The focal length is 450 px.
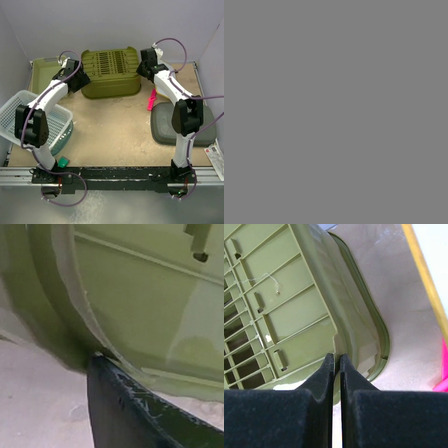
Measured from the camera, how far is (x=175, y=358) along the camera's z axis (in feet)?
0.583

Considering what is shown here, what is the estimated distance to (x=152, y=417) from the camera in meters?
0.098

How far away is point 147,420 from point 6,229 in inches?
2.61

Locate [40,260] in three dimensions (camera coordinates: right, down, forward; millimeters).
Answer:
(-21, -22, 132)

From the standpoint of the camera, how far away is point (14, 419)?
1.025ft

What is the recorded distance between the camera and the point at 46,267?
132 mm

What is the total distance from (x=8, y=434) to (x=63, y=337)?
190 mm

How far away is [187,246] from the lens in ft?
0.557

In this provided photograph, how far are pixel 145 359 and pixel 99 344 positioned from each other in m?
0.029

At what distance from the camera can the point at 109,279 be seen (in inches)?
6.09

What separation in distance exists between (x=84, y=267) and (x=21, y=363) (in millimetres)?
170

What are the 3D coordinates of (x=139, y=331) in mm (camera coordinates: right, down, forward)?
(9, -2, 166)

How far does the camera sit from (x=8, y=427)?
311mm

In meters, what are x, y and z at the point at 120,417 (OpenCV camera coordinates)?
(0.001, 0.018, 0.108)

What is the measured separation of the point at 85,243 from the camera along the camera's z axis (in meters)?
0.147

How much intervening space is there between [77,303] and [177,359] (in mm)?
56

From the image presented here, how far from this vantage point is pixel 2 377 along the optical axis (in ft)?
0.980
